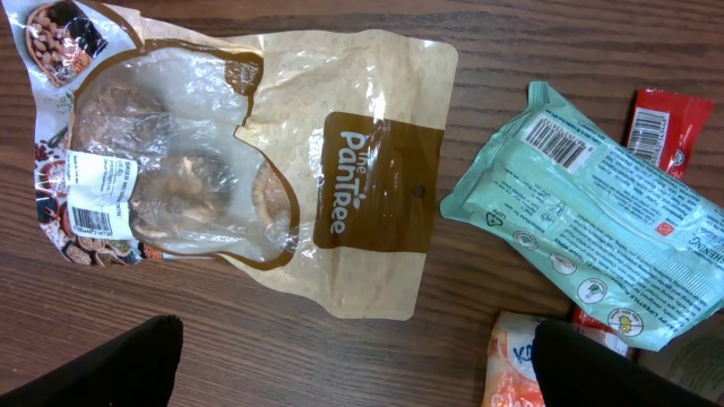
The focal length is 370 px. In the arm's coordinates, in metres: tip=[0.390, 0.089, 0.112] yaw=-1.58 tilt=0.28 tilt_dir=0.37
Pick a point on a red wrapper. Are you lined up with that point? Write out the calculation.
Red wrapper: pixel (670, 113)
Going straight down, the gripper lands at: (379, 235)
Error right in the picture ≈ 0.140 m
Error up in the picture ≈ 0.064 m
Picture right, in the arm's axes = (cos(yaw), sin(yaw)) = (cos(-1.58), sin(-1.58)) = (-0.009, -1.000)
Picture up, in the arm's axes = (-sin(yaw), cos(yaw)) = (1.000, -0.009)
Move = error right · picture right + error up · picture up = 0.140 · (-0.009, -1.000) + 0.064 · (1.000, -0.009) = (0.063, -0.141) m
Target = tip + move = (0.390, 0.089) + (0.063, -0.141) = (0.453, -0.052) m
Length of the move = √(0.063² + (-0.141)²) = 0.154 m
Lined up (within 0.02 m)? 0.154 ≥ 0.02, so no
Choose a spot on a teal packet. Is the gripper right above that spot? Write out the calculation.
Teal packet: pixel (609, 225)
Going straight down, the gripper lands at: (379, 235)
Error right in the picture ≈ 0.106 m
Error up in the picture ≈ 0.013 m
Picture right, in the arm's axes = (cos(yaw), sin(yaw)) = (cos(-1.58), sin(-1.58)) = (-0.009, -1.000)
Picture up, in the arm's axes = (-sin(yaw), cos(yaw)) = (1.000, -0.009)
Move = error right · picture right + error up · picture up = 0.106 · (-0.009, -1.000) + 0.013 · (1.000, -0.009) = (0.012, -0.106) m
Target = tip + move = (0.390, 0.089) + (0.012, -0.106) = (0.402, -0.017) m
Length of the move = √(0.012² + (-0.106)²) = 0.107 m
Lined up (within 0.02 m)? 0.107 ≥ 0.02, so no
